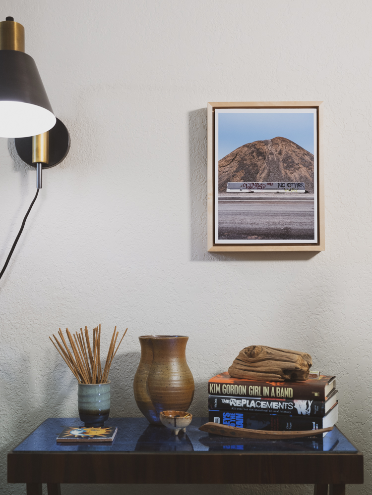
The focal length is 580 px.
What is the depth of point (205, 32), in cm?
137.4
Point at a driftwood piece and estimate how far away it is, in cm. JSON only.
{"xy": [258, 432], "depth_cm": 108.0}
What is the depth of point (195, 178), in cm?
136.0
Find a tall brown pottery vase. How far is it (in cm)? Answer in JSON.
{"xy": [162, 376], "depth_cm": 116.6}
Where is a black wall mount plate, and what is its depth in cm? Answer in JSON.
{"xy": [54, 146], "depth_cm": 136.1}
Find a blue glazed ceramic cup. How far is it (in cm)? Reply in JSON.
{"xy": [93, 403], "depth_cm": 115.7}
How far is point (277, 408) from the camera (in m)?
1.109
